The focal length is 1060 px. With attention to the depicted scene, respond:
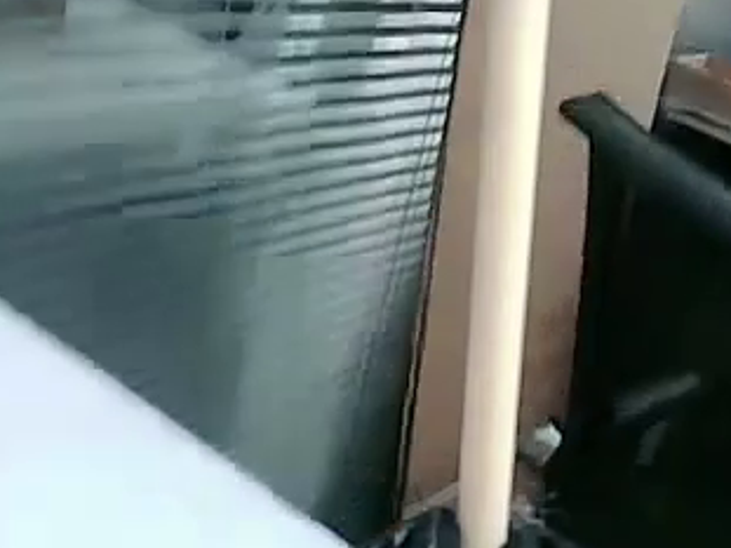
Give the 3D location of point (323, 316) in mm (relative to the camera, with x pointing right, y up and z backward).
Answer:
(-47, -47, -1195)

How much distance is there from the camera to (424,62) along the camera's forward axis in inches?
45.84

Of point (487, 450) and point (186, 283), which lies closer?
point (487, 450)

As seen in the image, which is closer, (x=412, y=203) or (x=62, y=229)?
(x=62, y=229)

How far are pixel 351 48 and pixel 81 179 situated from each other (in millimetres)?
309

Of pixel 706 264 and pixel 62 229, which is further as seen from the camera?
pixel 62 229

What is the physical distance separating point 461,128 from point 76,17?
0.367 m

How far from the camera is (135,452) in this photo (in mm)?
553

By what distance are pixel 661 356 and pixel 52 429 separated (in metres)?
0.343

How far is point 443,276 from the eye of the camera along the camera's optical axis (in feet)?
3.591

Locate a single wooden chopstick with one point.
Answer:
[504, 229]

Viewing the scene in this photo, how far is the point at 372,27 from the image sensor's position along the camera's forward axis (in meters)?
1.092

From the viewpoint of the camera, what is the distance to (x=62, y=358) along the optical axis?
61.6 centimetres

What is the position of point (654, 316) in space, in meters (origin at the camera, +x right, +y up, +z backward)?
(0.171, -0.024, -0.613)

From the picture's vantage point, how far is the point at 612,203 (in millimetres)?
590

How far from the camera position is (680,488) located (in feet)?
2.181

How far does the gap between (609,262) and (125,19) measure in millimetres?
472

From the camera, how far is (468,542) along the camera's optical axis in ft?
0.425
